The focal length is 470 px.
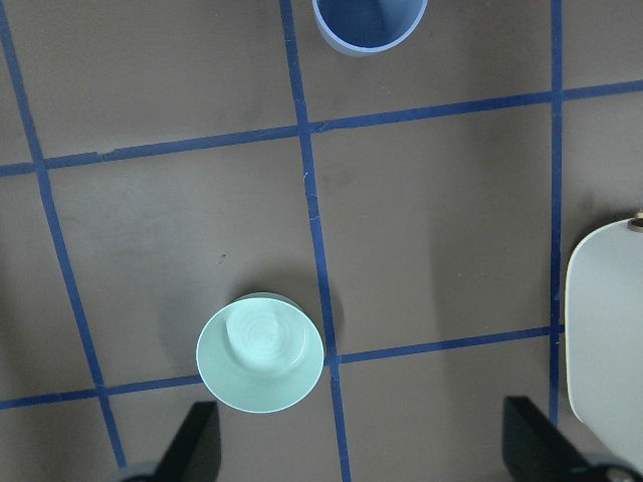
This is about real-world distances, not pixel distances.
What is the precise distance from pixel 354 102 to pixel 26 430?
0.482m

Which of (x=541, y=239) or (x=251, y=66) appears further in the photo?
(x=541, y=239)

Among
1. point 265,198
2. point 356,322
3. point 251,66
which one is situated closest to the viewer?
point 251,66

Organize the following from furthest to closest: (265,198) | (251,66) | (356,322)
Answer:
(356,322)
(265,198)
(251,66)

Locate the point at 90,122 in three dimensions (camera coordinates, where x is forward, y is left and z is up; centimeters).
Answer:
(41.9, 20.9, 10.7)

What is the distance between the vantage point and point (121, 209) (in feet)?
1.443

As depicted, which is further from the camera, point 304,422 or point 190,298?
point 304,422

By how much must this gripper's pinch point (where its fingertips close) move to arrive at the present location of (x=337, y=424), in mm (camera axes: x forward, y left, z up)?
(350, -3, -143)

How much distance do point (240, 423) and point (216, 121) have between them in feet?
1.039

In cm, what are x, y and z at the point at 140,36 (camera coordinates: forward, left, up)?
(40.2, 15.8, 17.6)

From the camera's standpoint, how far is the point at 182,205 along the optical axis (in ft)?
1.448

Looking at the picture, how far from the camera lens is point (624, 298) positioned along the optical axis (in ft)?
1.544

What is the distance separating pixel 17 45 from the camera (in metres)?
0.400

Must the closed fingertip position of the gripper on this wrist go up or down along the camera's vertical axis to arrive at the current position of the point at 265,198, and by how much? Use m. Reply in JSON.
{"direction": "up", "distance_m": 0.098}

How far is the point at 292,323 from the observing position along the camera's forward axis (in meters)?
0.471

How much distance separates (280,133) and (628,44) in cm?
32.5

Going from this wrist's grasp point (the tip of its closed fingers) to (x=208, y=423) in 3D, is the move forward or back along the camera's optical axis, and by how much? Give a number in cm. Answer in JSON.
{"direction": "back", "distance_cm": 2.8}

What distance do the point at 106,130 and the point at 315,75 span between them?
19.4cm

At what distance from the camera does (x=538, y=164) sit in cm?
44.5

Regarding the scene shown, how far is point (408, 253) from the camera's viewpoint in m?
0.463

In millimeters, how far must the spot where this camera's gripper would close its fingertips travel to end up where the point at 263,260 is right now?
309

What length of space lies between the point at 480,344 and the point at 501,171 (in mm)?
182

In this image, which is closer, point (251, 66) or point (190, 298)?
point (251, 66)

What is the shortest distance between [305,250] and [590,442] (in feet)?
1.302

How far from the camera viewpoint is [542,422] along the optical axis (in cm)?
12.6

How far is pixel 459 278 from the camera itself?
1.549ft

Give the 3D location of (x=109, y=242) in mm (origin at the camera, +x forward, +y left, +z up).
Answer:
(448, 206, -1)
